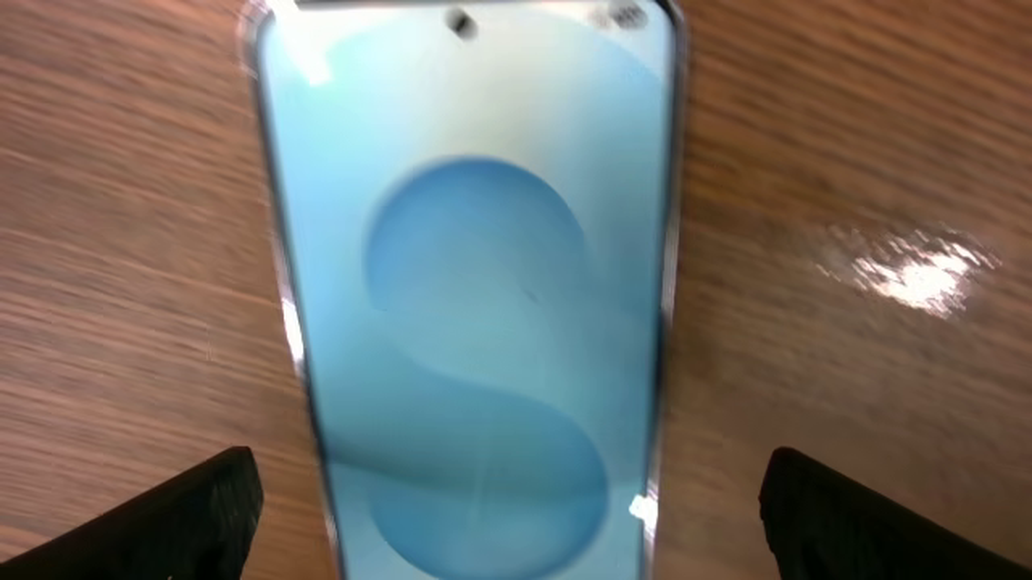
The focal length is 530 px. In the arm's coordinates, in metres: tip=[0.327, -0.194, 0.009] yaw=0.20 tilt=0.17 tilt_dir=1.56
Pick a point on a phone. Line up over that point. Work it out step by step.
Phone: pixel (471, 120)
Going straight down, the gripper lands at: (509, 426)
Offset right in the picture: about -0.007 m
Offset up in the picture: about 0.062 m
Picture right, in the arm's axes = (cos(yaw), sin(yaw)) = (cos(0.20), sin(0.20)) = (0.980, 0.199)
Picture up, in the arm's axes = (-sin(yaw), cos(yaw)) = (-0.199, 0.980)
Move = offset right * picture right + offset up * picture up = -0.007 * (0.980, 0.199) + 0.062 * (-0.199, 0.980) = (-0.019, 0.059) m
New position = tip + move = (0.327, -0.194) + (-0.019, 0.059) = (0.308, -0.135) m
Distance to move = sqrt((-0.019)^2 + 0.059^2) = 0.062 m
Already lined up (within 0.02 m)? 0.062 >= 0.02, so no
